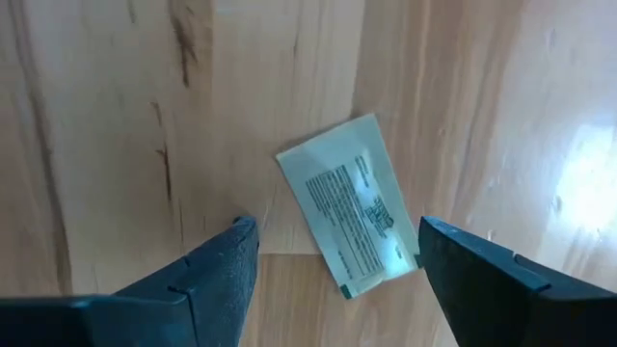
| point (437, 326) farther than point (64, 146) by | 4.1 cm |
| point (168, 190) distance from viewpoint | 9.5 cm |
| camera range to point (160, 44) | 8.4 cm |
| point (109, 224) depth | 9.5 cm |
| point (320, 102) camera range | 9.5 cm |
